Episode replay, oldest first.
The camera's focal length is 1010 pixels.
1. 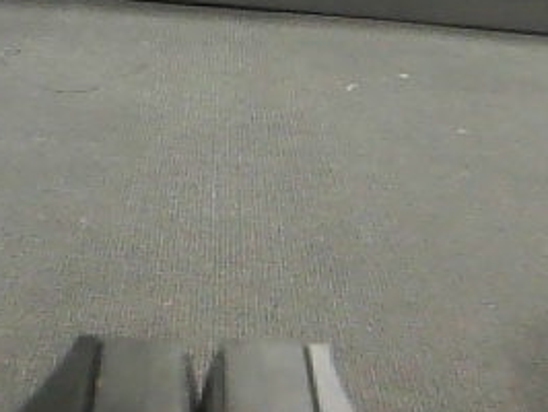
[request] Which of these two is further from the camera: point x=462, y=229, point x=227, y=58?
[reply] point x=227, y=58
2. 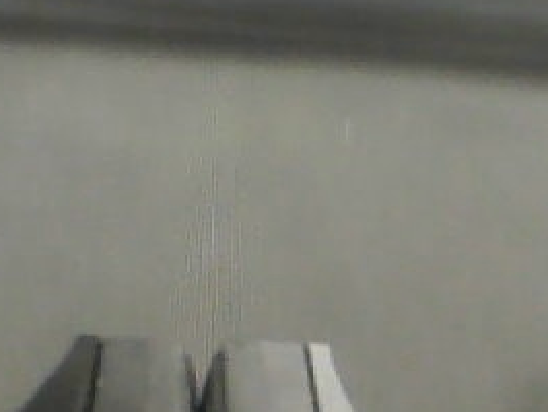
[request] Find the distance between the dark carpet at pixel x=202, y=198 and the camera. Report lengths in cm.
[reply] about 61.2 cm
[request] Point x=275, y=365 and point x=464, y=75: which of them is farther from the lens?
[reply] point x=464, y=75
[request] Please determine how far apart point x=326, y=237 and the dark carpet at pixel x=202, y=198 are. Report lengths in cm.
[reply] about 8.4 cm
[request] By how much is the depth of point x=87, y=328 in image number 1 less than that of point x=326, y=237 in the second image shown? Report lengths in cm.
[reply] 16.8 cm
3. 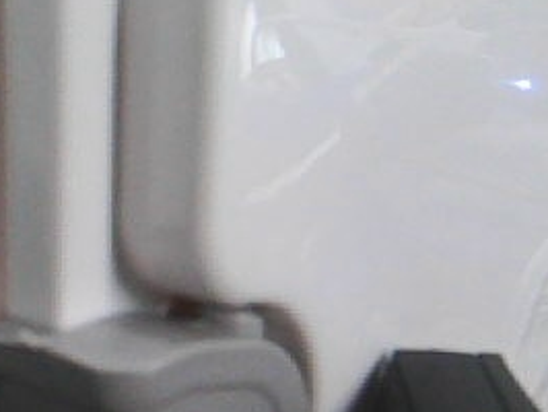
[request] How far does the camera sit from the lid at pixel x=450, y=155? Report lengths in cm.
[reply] about 12.2 cm
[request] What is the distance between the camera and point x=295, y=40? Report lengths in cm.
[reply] about 9.2 cm
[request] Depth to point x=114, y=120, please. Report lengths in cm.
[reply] about 8.7 cm
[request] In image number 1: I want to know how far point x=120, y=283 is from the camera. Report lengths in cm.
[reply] about 44.7 cm
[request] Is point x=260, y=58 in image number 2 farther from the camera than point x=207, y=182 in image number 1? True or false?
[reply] true
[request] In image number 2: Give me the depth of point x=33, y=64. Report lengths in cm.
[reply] about 83.9 cm
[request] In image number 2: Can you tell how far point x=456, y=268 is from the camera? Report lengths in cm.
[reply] about 55.6 cm
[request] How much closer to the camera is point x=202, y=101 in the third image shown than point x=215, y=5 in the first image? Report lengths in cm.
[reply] 86.9 cm
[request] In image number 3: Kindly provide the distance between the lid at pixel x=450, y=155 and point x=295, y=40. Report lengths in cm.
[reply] about 3.6 cm
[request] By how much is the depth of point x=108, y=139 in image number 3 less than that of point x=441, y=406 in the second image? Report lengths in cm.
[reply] 33.9 cm
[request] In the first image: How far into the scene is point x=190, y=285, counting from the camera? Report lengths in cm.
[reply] about 45.4 cm
